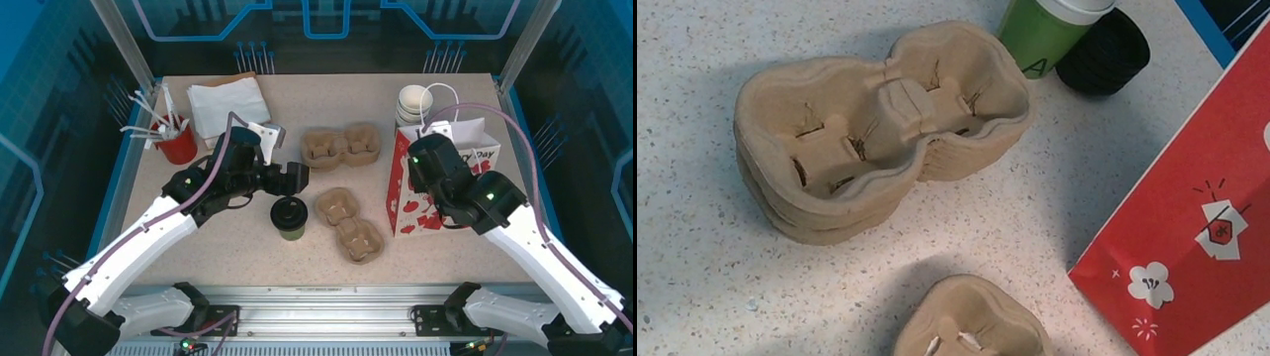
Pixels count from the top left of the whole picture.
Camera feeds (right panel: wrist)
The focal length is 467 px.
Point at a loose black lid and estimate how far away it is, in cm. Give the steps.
Pixel: (1103, 49)
Edges: (1074, 90), (1138, 26)
Span in pixels = sqrt((1138 - 1074)^2 + (90 - 26)^2) = 91 px
Actual span: about 9.7 cm
Distance = focal length * actual span / span in pixels = 467 * 9.7 / 91 = 49.8 cm
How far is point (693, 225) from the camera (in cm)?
32.5
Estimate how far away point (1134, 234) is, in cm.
33.9
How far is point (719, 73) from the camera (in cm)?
37.5
